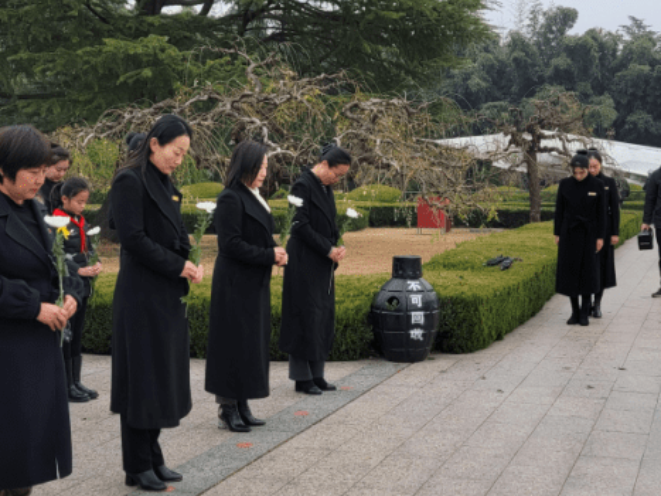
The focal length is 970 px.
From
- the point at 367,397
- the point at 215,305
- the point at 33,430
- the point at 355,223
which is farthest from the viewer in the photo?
the point at 355,223

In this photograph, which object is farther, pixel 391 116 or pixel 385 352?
pixel 391 116

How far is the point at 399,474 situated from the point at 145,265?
5.65ft

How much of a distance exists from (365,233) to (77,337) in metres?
17.0

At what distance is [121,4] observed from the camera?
23.0 m

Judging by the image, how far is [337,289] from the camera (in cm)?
912

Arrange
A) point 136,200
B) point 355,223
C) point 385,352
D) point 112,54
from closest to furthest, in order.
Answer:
point 136,200
point 385,352
point 112,54
point 355,223

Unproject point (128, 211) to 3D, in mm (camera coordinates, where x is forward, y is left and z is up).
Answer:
(4661, 970, 173)

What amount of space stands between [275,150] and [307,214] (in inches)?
271

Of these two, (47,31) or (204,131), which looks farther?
(47,31)

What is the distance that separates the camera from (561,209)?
10242 millimetres

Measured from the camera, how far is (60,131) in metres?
17.1

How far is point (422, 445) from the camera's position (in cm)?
568

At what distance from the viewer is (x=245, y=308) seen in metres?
5.84

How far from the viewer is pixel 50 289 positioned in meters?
3.92

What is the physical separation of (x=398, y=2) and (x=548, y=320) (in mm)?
13124

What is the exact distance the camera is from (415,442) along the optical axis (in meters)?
5.74

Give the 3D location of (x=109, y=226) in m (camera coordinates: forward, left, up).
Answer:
(4.81, 1.09, 0.11)

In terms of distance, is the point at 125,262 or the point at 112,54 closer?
the point at 125,262

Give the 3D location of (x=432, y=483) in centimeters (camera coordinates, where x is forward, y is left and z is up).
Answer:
(495, -52, -119)

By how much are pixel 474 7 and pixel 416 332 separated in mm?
16637

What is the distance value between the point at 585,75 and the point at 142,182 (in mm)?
61646

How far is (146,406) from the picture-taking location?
182 inches
